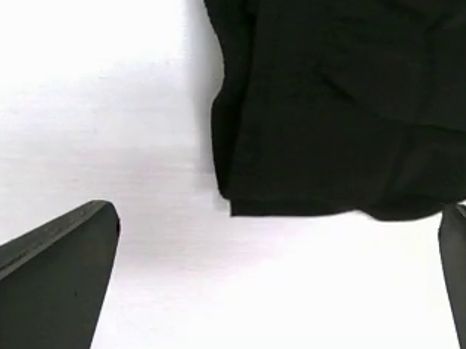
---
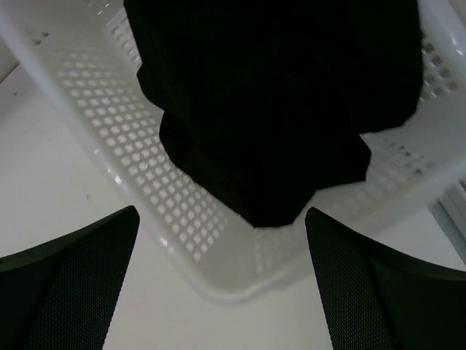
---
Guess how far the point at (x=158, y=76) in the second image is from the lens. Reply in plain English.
The camera sees the point at (x=158, y=76) in the second image at a depth of 284 mm.

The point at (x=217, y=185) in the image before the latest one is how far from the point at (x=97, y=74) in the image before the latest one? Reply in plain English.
The straight-line distance between the point at (x=97, y=74) in the image before the latest one and the point at (x=217, y=185) in the image before the latest one is 94 mm.

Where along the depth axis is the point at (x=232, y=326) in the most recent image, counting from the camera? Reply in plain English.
The point at (x=232, y=326) in the most recent image has a depth from the camera of 359 mm.

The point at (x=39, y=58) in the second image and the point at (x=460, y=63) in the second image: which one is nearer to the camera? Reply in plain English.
When the point at (x=39, y=58) in the second image and the point at (x=460, y=63) in the second image are compared by distance to the camera, the closer is the point at (x=460, y=63) in the second image.

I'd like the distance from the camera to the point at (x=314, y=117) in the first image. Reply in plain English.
The depth of the point at (x=314, y=117) in the first image is 323 mm.

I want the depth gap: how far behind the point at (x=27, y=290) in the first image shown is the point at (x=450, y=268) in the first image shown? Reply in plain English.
Along the optical axis, the point at (x=450, y=268) in the first image shown is offset behind the point at (x=27, y=290) in the first image shown by 30 mm.

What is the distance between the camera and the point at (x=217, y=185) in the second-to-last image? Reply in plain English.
The range from the camera to the point at (x=217, y=185) in the second-to-last image is 359 mm.

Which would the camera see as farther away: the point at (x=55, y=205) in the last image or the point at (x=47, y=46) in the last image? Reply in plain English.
Between the point at (x=55, y=205) in the last image and the point at (x=47, y=46) in the last image, the one lying at greater depth is the point at (x=55, y=205) in the last image.

